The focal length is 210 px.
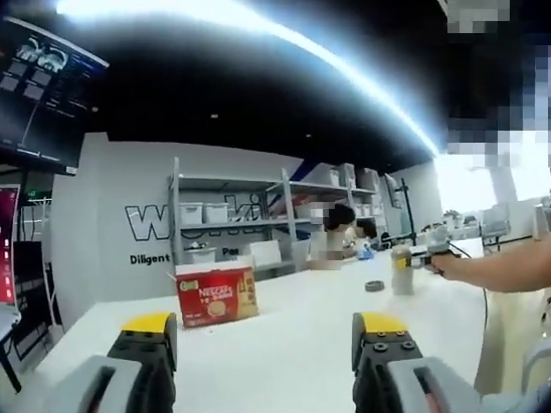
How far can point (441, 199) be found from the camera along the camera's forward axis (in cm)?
426.9

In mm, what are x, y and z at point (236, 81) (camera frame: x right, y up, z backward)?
(-433, 1435, -2103)

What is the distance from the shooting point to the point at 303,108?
2760 mm

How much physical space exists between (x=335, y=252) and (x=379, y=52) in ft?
7.700

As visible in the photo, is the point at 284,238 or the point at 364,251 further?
the point at 284,238

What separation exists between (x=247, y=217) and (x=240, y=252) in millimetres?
605

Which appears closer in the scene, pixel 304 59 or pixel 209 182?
pixel 304 59

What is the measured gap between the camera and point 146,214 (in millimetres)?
2386

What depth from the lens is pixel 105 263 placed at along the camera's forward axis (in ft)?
6.312

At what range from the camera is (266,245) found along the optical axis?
2683 millimetres

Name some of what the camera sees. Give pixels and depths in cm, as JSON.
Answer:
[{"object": "red Nescafe box", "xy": [216, 296], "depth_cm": 57.8}, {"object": "small dark lid", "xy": [373, 286], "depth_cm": 69.8}]

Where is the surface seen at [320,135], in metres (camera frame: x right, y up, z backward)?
(0.779, 1.250, -3.504)

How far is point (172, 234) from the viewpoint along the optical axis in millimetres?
2537

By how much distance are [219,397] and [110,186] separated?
2.877 metres

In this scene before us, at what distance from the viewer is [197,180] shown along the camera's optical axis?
2.405m

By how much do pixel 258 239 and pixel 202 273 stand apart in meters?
2.686

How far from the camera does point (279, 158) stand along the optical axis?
12.751 feet

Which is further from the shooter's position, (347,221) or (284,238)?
(284,238)
